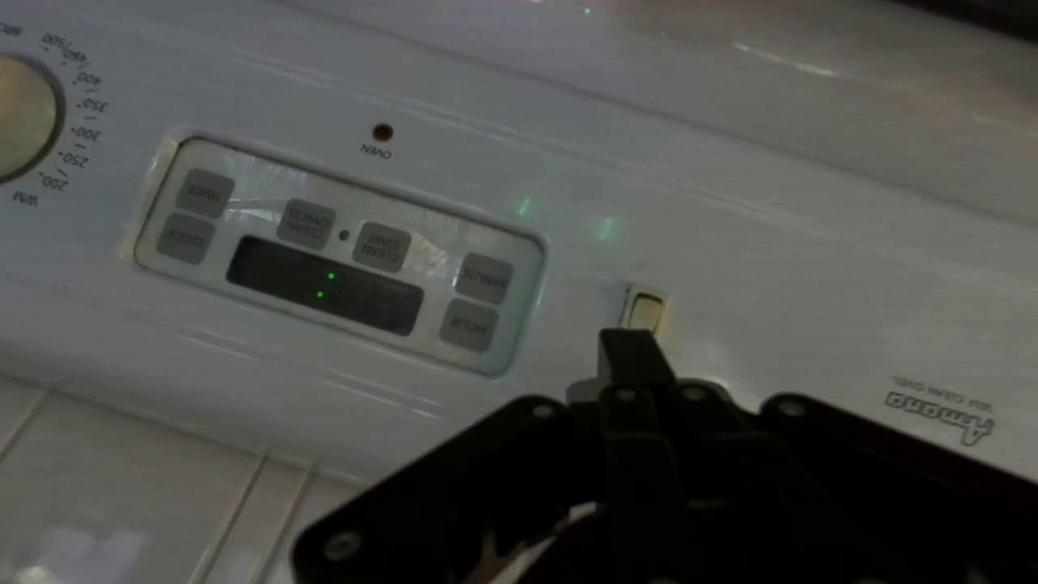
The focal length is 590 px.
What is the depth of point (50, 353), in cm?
21.0
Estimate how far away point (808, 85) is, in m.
0.307
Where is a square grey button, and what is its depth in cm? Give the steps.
Location: (470, 319)
Edges: (444, 318), (493, 333)
Span in pixels = sqrt((493 - 444)^2 + (333 - 318)^2) = 51 px
Real span: about 1.9 cm
Depth = focal length * real span / span in pixels = 590 * 1.9 / 51 = 22.0 cm
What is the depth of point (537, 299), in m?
0.217
